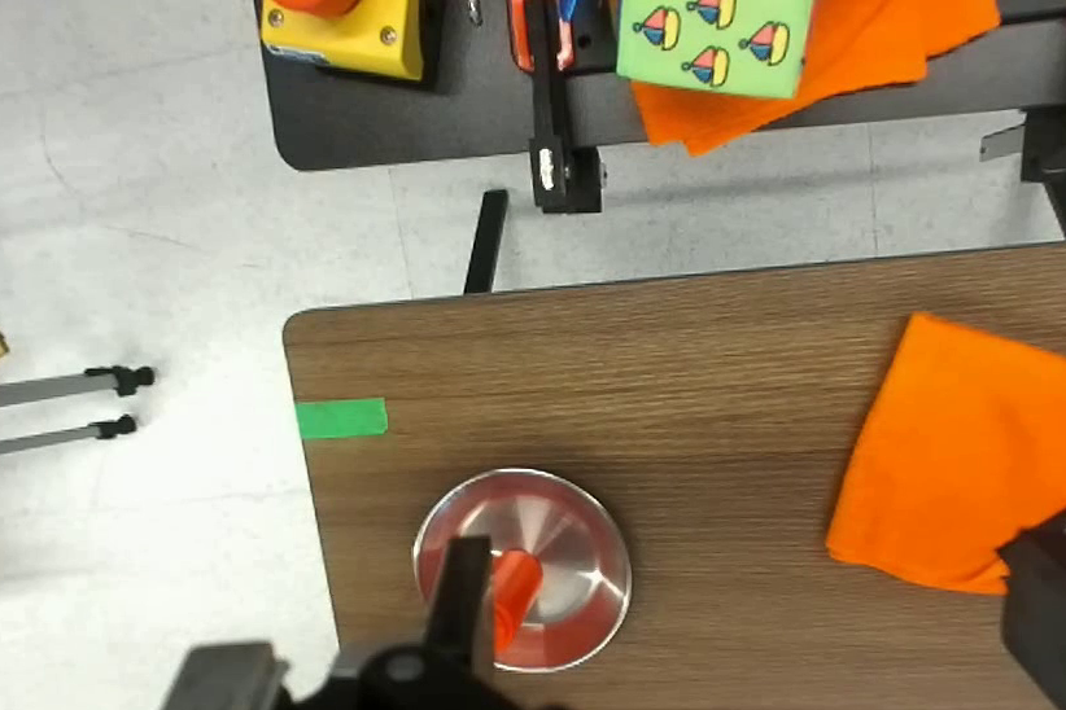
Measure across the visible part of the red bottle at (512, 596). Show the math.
True size: about 6.3 cm
Opposite edges: (503, 651), (521, 551)
Size in pixels = sqrt((521 - 503)^2 + (651 - 551)^2) = 102 px
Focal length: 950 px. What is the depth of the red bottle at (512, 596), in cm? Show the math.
Depth = focal length * true size / size in pixels = 950 * 6.3 / 102 = 58.7 cm
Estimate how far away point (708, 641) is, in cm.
63.0
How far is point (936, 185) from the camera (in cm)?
115.5
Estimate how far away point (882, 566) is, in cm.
59.1
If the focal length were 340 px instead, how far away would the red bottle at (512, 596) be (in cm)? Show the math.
Depth = focal length * true size / size in pixels = 340 * 6.3 / 102 = 21.0 cm
